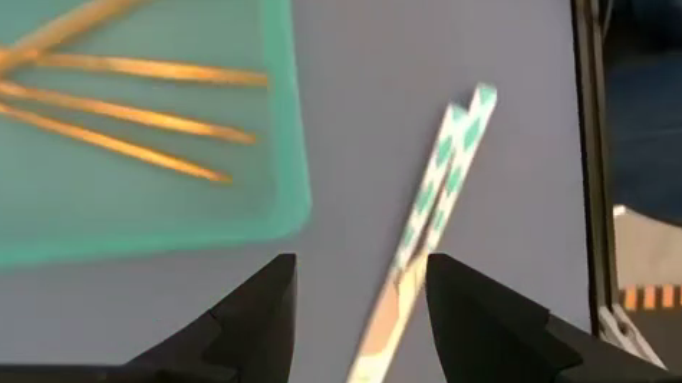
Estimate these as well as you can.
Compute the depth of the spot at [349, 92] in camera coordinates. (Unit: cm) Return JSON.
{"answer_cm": 31.6}
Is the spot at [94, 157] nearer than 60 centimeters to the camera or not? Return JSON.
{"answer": true}
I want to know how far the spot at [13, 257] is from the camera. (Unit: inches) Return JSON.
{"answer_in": 10.2}
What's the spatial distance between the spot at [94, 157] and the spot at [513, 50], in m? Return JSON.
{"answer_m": 0.297}
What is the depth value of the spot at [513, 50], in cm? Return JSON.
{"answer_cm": 34.7}
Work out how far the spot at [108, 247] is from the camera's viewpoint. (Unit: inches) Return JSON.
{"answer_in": 10.7}
